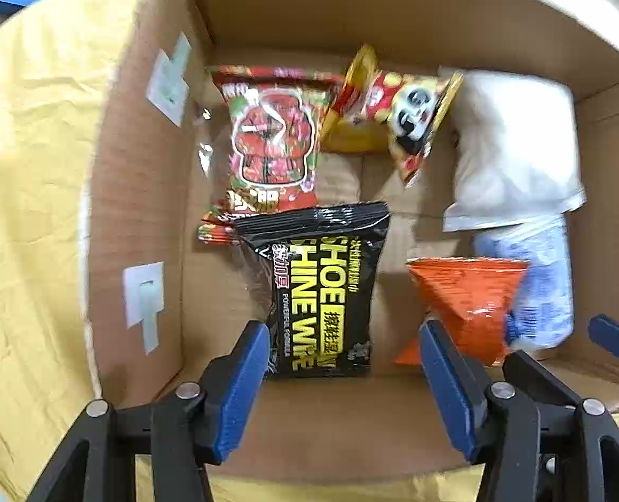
how far is pixel 368,388 from pixel 264,237 in real life
Use centimeters. Reply in plain English.
Answer:
Looks like 11cm.
What's nearer the camera in this picture, pixel 401,368 or pixel 325,412? Reply in plain English.
Answer:
The closer one is pixel 325,412.
Measure the straight-line distance from pixel 403,387 to pixel 401,368. Use centimeters. Reply in plain English.
Answer:
Somewhere around 2cm.
What's the camera depth reading for pixel 489,90? Use centimeters. Reply in plain English.
Answer:
It's roughly 16cm from the lens.
What is the Euclidean distance between pixel 315,312 and pixel 489,90? Use centimeters. Reply in plain English.
Answer:
About 17cm apart.
Checking: how far is pixel 315,312 from my camera right now? Use centimeters. Reply in plain English.
Answer:
I'd estimate 18cm.
distance from camera to pixel 264,237? Use centimeters. Reply in plain English.
Answer:
16cm from the camera.
Estimate depth: pixel 368,388. Use centimeters. Reply in plain English.
Answer:
I'd say 19cm.
